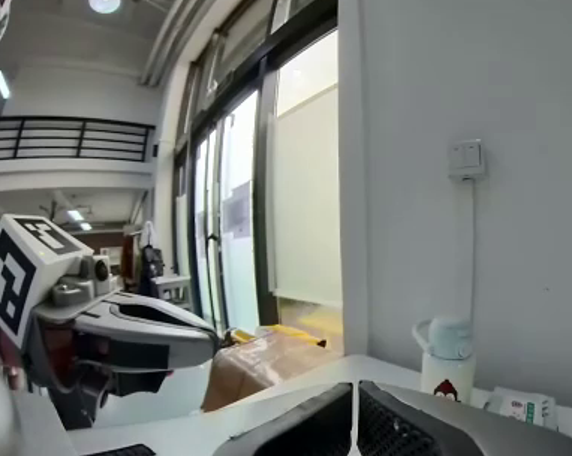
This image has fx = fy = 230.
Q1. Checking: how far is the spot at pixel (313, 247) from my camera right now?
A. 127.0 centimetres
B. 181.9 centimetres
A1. A

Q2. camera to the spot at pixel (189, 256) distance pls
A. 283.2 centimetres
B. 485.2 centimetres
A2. A

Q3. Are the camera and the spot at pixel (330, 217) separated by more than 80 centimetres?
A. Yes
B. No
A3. A

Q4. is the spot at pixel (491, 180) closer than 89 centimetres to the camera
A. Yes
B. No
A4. A

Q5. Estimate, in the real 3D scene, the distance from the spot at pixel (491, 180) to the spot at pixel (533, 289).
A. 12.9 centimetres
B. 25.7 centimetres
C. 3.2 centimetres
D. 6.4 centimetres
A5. B

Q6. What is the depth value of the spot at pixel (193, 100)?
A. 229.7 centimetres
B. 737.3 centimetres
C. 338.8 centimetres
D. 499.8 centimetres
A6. C

